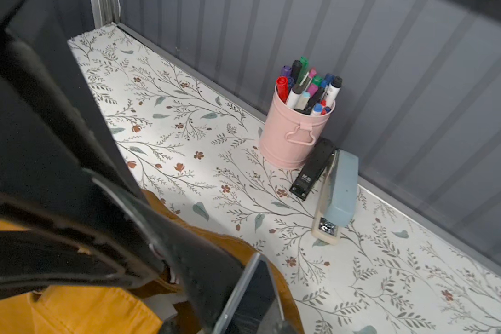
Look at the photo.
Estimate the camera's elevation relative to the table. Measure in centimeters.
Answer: Roughly 38.8 centimeters
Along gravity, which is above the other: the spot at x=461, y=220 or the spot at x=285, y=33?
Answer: The spot at x=285, y=33
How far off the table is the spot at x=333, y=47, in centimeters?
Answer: Roughly 16.4 centimeters
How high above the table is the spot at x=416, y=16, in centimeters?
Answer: Roughly 24.4 centimeters
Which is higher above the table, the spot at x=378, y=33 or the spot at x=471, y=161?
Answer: The spot at x=378, y=33
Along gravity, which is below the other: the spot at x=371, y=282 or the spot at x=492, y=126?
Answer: The spot at x=371, y=282
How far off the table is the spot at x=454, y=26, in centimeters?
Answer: Roughly 25.0 centimeters
